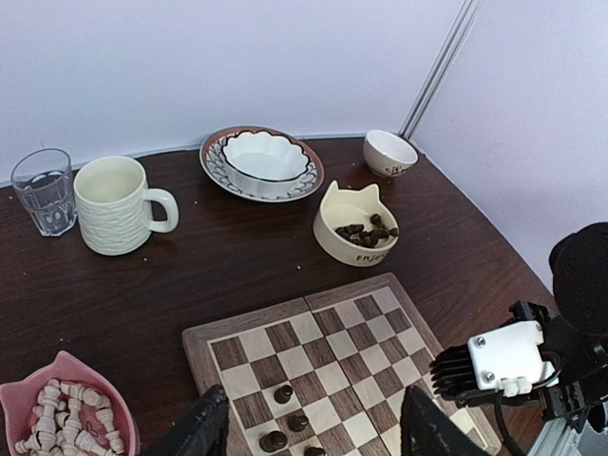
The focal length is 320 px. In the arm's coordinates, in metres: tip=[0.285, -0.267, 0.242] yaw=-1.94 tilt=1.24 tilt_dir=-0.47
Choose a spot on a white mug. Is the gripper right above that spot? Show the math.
White mug: at (110, 206)
Going straight down, the gripper lands: below the image
Error right in the image ≈ -0.188 m
Error up in the image ≈ 0.204 m
Image right, in the arm's axes = (cos(yaw), sin(yaw)) = (cos(-1.94), sin(-1.94)) = (-0.361, -0.933)
Image up, in the arm's axes = (-sin(yaw), cos(yaw)) = (0.933, -0.361)
Move = error right × image right + error up × image up = -0.188 × (-0.361, -0.933) + 0.204 × (0.933, -0.361) = (0.258, 0.102) m
New position = tip + move = (0.285, -0.267) + (0.258, 0.102) = (0.543, -0.165) m
Length of the move = √(0.258² + 0.102²) = 0.277 m
Lined up (within 0.02 m)? 0.277 ≥ 0.02, so no
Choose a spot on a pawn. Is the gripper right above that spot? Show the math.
Pawn: at (283, 393)
Going straight down, the gripper lands: below the image
Error right in the image ≈ 0.027 m
Error up in the image ≈ 0.064 m
Image right, in the arm's axes = (cos(yaw), sin(yaw)) = (cos(-1.94), sin(-1.94)) = (-0.361, -0.933)
Image up, in the arm's axes = (-sin(yaw), cos(yaw)) = (0.933, -0.361)
Move = error right × image right + error up × image up = 0.027 × (-0.361, -0.933) + 0.064 × (0.933, -0.361) = (0.050, -0.048) m
New position = tip + move = (0.285, -0.267) + (0.050, -0.048) = (0.335, -0.315) m
Length of the move = √(0.050² + (-0.048)²) = 0.069 m
Lined up (within 0.02 m)? 0.069 ≥ 0.02, so no
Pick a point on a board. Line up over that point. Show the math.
Board: at (351, 344)
Going straight down, the gripper lands: below the image
Error right in the image ≈ 0.103 m
Error up in the image ≈ 0.133 m
Image right, in the arm's axes = (cos(yaw), sin(yaw)) = (cos(-1.94), sin(-1.94)) = (-0.361, -0.933)
Image up, in the arm's axes = (-sin(yaw), cos(yaw)) = (0.933, -0.361)
Move = error right × image right + error up × image up = 0.103 × (-0.361, -0.933) + 0.133 × (0.933, -0.361) = (0.087, -0.144) m
New position = tip + move = (0.285, -0.267) + (0.087, -0.144) = (0.372, -0.411) m
Length of the move = √(0.087² + (-0.144)²) = 0.168 m
Lined up already (within 0.02 m)? 0.168 ≥ 0.02, so no
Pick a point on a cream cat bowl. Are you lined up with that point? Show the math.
Cream cat bowl: at (343, 208)
Going straight down, the gripper lands: below the image
Error right in the image ≈ 0.107 m
Error up in the image ≈ 0.375 m
Image right, in the arm's axes = (cos(yaw), sin(yaw)) = (cos(-1.94), sin(-1.94)) = (-0.361, -0.933)
Image up, in the arm's axes = (-sin(yaw), cos(yaw)) = (0.933, -0.361)
Move = error right × image right + error up × image up = 0.107 × (-0.361, -0.933) + 0.375 × (0.933, -0.361) = (0.311, -0.235) m
New position = tip + move = (0.285, -0.267) + (0.311, -0.235) = (0.596, -0.502) m
Length of the move = √(0.311² + (-0.235)²) = 0.390 m
Lined up (within 0.02 m)? 0.390 ≥ 0.02, so no
